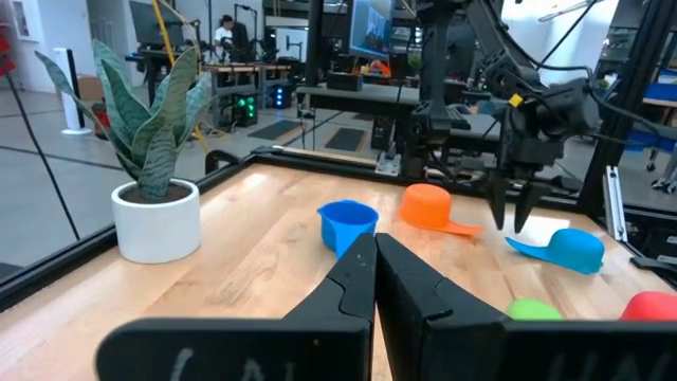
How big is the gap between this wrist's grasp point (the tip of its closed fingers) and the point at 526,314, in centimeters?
30.8

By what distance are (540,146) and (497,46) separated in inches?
7.71

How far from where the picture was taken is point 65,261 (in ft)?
1.200

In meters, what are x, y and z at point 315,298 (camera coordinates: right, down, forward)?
(-0.005, 0.020, 0.065)

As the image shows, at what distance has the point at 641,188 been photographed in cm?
364.8

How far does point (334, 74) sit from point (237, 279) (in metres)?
0.950

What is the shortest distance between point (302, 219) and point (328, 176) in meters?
0.236

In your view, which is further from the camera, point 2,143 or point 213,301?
point 2,143

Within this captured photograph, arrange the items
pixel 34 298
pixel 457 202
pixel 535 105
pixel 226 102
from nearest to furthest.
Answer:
pixel 34 298 → pixel 535 105 → pixel 457 202 → pixel 226 102

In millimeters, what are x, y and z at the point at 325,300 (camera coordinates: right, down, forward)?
(-3, 20, 64)

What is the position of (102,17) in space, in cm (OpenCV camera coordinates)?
(-330.6, -243.7, 468.1)

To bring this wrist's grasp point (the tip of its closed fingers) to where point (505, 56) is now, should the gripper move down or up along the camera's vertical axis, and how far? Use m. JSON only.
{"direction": "up", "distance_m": 0.239}

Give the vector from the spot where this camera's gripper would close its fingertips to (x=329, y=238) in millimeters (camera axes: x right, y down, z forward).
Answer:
(-26, 41, 352)

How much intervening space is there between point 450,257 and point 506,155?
18.6 centimetres

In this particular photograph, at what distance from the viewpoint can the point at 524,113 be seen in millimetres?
521

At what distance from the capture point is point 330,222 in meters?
0.445

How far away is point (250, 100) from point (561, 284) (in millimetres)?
5000

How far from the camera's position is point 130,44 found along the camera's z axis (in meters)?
4.741

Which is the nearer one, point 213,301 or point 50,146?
point 213,301

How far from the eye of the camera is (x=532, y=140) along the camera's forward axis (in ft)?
1.605

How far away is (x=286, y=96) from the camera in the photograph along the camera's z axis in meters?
5.454

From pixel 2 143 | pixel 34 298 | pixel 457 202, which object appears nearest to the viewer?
pixel 34 298

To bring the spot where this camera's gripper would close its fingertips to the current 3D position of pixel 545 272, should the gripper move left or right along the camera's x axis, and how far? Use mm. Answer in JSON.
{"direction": "right", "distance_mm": 274}

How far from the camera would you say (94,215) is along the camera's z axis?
2.189 metres

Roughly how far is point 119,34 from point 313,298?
19.765 feet

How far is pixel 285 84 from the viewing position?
17.581 ft
